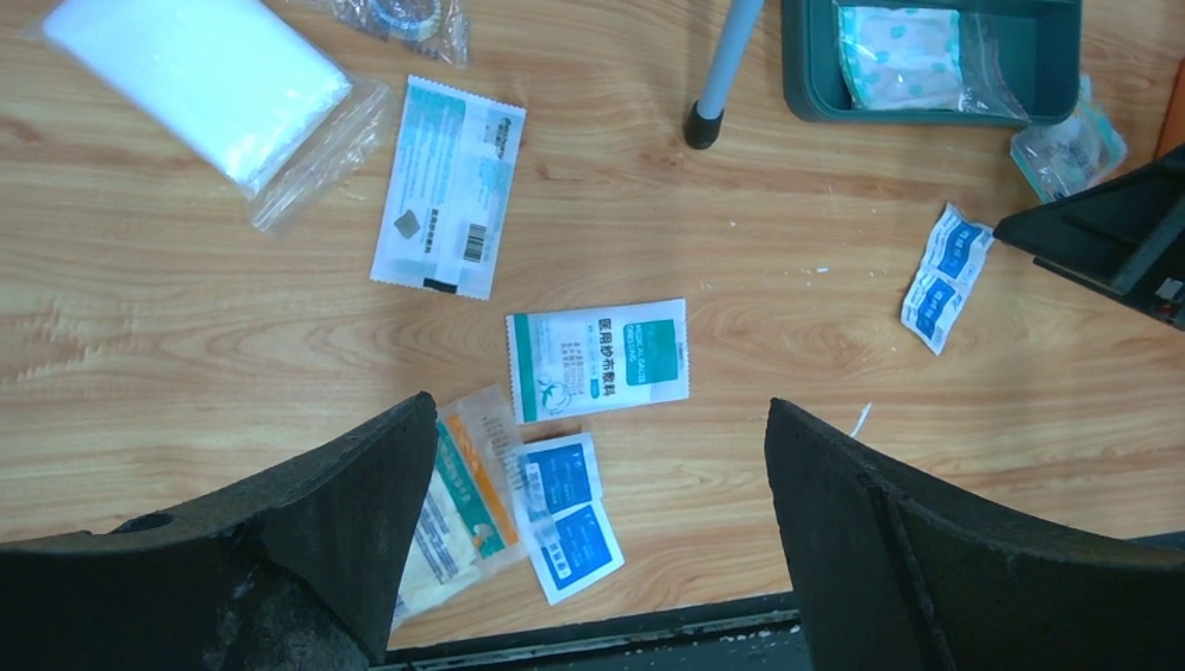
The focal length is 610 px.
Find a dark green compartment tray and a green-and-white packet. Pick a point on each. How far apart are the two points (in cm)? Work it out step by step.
Dark green compartment tray: pixel (1026, 52), depth ≈ 41.1 cm
Green-and-white packet: pixel (598, 357), depth ≈ 33.9 cm
Offset across the image ≈ 36.0 cm
Depth offset = 41.1 - 33.9 = 7.2 cm
Total distance = √(offset across the image² + depth offset²) = √(36.0² + 7.2²) = 36.7 cm
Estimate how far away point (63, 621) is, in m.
0.049
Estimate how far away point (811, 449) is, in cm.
11.7
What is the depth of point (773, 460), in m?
0.141
